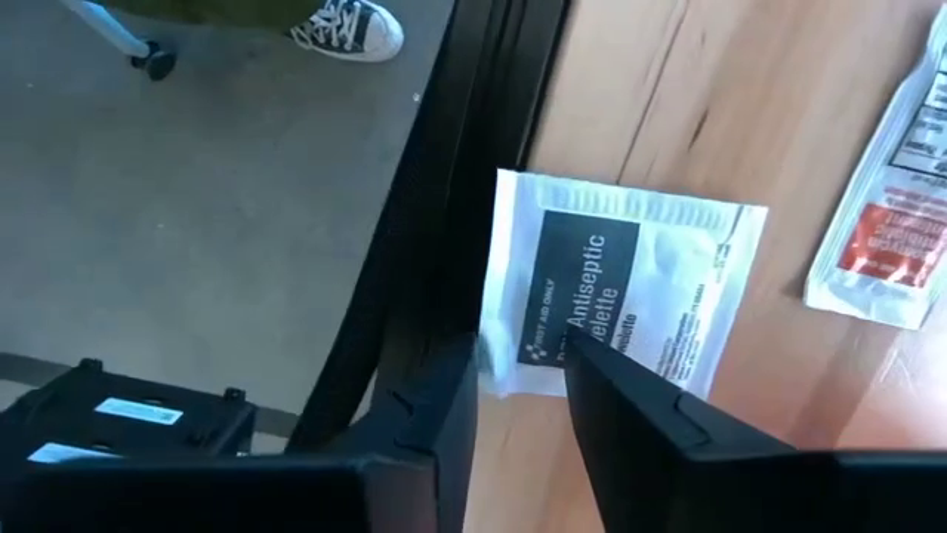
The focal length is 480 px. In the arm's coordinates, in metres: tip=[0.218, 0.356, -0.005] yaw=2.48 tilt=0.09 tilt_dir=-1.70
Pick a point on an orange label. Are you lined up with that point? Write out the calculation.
Orange label: pixel (895, 245)
Spot straight below the gripper: (527, 349)
Gap right in the image ~ 0.075 m
Gap up in the image ~ 0.026 m
Image right, in the arm's axes = (cos(yaw), sin(yaw)) = (cos(2.48), sin(2.48)) = (-0.789, 0.614)
Image up, in the arm's axes = (-sin(yaw), cos(yaw)) = (-0.614, -0.789)
Move = gap right * image right + gap up * image up = 0.075 * (-0.789, 0.614) + 0.026 * (-0.614, -0.789) = (-0.075, 0.026) m
New position = tip + move = (0.218, 0.356) + (-0.075, 0.026) = (0.143, 0.382) m
Distance to move = sqrt((-0.075)**2 + 0.026**2) = 0.079 m
Lined up (within 0.02 m)? 0.079 >= 0.02, so no
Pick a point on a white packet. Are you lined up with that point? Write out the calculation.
White packet: pixel (619, 261)
Spot straight below the gripper: (527, 349)
Gap right in the image ~ 0.018 m
Gap up in the image ~ 0.023 m
Image right, in the arm's axes = (cos(yaw), sin(yaw)) = (cos(2.48), sin(2.48)) = (-0.789, 0.614)
Image up, in the arm's axes = (-sin(yaw), cos(yaw)) = (-0.614, -0.789)
Move = gap right * image right + gap up * image up = 0.018 * (-0.789, 0.614) + 0.023 * (-0.614, -0.789) = (-0.028, -0.007) m
New position = tip + move = (0.218, 0.356) + (-0.028, -0.007) = (0.190, 0.349) m
Distance to move = sqrt((-0.028)**2 + (-0.007)**2) = 0.029 m
Lined up (within 0.02 m)? 0.029 >= 0.02, so no
